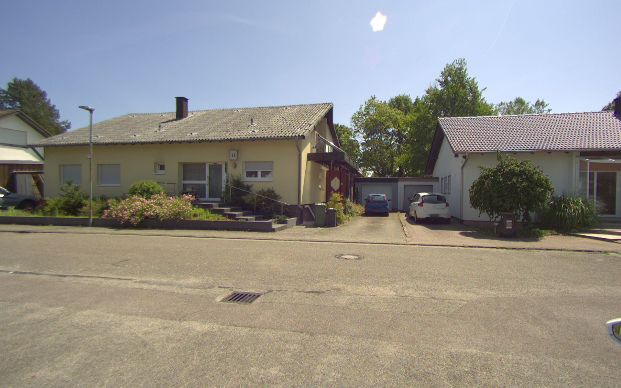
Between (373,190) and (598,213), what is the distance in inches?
568

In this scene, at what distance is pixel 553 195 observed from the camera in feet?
46.3

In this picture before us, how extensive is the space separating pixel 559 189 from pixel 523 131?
3502 mm

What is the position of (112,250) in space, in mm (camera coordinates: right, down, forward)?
(-4922, 1281, 7814)

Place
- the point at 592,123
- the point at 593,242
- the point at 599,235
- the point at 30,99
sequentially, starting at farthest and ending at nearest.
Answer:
the point at 30,99 → the point at 592,123 → the point at 599,235 → the point at 593,242

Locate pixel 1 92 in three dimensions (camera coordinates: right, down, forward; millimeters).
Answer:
(-46425, -14855, 47413)

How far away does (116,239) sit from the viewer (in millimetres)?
9546

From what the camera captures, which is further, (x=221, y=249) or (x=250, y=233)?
(x=250, y=233)

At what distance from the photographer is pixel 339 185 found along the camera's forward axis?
2014 cm

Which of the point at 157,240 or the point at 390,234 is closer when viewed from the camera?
the point at 157,240

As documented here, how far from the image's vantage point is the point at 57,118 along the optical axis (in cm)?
4789

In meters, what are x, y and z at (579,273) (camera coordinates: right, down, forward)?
(5.29, 1.47, 6.31)

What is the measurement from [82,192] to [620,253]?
840 inches

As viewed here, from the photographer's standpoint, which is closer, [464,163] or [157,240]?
[157,240]

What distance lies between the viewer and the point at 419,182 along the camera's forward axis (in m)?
25.7

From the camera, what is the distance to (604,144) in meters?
14.1

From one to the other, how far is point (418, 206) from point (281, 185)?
7137 mm

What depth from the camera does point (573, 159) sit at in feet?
48.4

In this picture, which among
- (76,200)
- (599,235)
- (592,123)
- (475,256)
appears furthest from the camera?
(592,123)

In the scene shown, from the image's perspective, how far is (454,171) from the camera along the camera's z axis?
18338 millimetres

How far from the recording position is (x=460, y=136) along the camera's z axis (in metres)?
17.0

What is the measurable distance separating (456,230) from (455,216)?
208 inches

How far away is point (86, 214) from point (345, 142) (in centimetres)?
4144
